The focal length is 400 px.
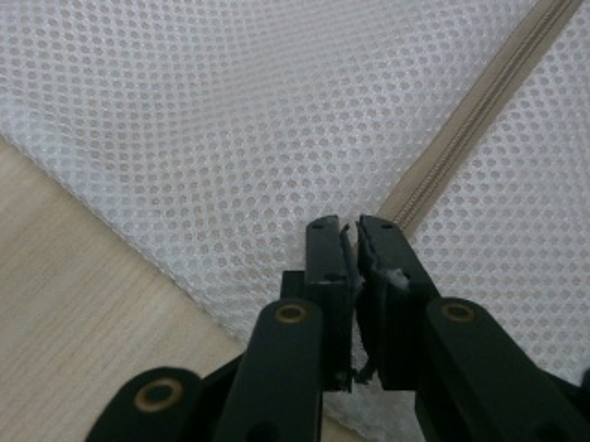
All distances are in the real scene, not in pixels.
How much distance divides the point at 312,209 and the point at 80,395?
0.081 metres

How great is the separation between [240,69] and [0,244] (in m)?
0.093

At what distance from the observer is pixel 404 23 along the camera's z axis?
5.47 inches

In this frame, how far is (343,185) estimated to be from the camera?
0.112m

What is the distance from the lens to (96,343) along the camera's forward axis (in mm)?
117

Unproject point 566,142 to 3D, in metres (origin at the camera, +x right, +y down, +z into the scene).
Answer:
(0.088, -0.025, 0.123)

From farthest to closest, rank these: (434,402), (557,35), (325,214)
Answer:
(557,35) → (325,214) → (434,402)

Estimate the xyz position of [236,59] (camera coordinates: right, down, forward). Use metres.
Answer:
(-0.020, -0.056, 0.139)

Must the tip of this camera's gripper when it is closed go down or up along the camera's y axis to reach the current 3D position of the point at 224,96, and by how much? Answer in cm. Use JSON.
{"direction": "up", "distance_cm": 4.8}

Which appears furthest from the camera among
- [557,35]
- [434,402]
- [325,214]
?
[557,35]

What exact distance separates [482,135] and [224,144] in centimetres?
8.0

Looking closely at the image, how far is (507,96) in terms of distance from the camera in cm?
12.6

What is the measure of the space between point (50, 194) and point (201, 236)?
0.061 m

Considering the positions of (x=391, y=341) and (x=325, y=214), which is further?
(x=325, y=214)

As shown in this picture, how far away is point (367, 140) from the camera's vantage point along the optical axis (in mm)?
118

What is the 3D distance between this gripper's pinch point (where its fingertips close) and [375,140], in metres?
0.033

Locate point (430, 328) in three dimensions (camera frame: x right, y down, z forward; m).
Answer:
(0.022, 0.018, 0.065)

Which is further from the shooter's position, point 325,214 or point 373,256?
point 325,214

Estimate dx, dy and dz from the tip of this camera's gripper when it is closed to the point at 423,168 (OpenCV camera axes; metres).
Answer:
(0.023, -0.023, 0.006)

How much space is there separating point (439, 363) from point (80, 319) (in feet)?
0.339

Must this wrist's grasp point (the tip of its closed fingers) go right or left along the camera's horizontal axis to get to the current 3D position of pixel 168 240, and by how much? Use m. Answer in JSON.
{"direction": "left", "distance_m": 0.049}

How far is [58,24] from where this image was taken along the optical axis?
5.85 inches

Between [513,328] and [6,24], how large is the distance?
19.3 centimetres

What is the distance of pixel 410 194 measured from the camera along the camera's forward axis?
0.115 meters

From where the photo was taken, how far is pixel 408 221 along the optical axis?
0.112 metres

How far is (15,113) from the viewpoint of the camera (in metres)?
0.139

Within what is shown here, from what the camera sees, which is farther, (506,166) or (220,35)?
(220,35)
